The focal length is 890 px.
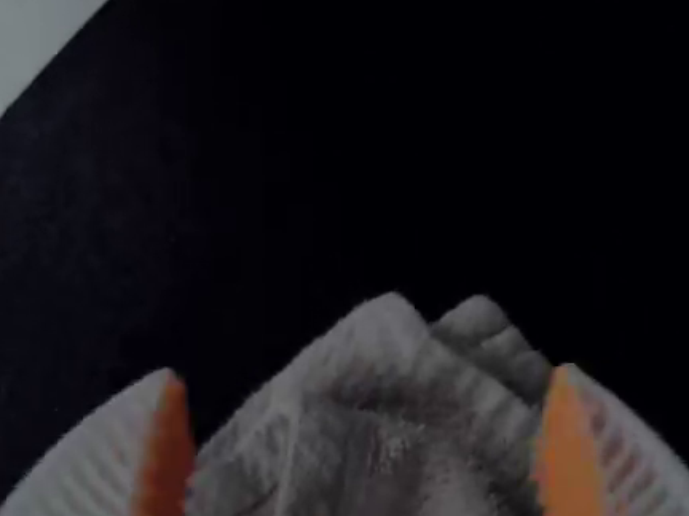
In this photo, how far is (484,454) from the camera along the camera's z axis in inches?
7.17

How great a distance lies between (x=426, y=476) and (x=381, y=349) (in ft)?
0.107

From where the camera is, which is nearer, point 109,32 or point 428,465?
point 428,465

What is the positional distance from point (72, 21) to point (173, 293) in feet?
0.707

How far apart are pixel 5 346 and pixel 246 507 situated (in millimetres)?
182

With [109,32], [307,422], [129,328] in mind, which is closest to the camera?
[307,422]

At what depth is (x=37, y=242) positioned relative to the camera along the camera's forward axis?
343 mm

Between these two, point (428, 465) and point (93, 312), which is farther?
point (93, 312)

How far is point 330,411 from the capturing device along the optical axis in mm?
170

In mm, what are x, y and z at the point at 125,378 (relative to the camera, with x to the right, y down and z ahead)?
(-74, 41, 288)

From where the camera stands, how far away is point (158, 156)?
32.9cm

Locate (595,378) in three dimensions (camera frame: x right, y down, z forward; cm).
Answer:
(6.4, 3.1, 21.5)

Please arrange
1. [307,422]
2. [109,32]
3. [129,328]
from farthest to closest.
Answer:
[109,32] → [129,328] → [307,422]

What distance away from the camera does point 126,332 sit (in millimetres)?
296

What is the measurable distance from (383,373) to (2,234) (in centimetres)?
23.1

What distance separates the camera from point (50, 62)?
39.8 cm

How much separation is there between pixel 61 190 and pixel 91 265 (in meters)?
0.048

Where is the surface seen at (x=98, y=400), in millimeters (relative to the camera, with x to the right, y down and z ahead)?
(-84, 49, 289)

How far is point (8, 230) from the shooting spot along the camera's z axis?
35.6cm

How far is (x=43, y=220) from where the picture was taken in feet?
1.139

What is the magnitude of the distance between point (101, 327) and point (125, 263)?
25mm

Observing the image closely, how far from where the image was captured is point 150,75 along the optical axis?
13.94 inches

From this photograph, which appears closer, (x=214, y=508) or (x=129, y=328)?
(x=214, y=508)
